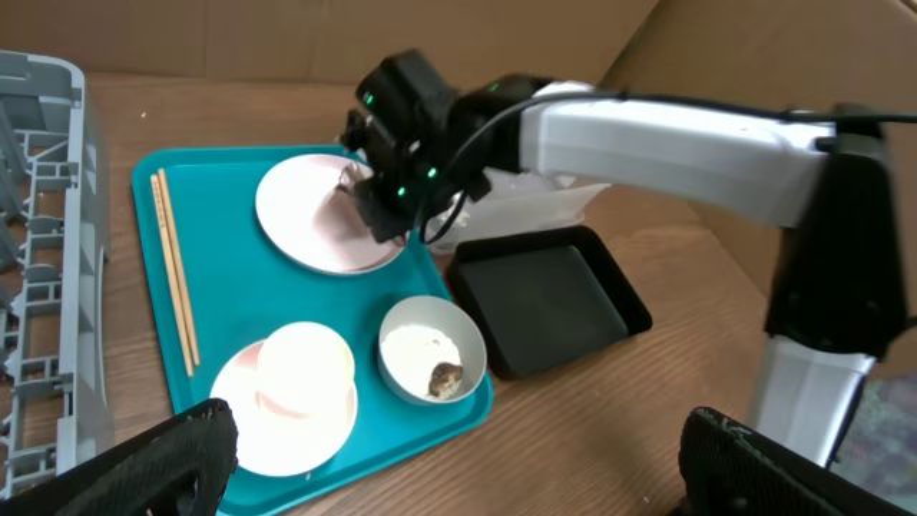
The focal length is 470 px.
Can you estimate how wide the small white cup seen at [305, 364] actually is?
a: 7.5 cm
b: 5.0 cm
a
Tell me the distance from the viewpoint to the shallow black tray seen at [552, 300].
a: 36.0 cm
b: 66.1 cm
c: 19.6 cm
b
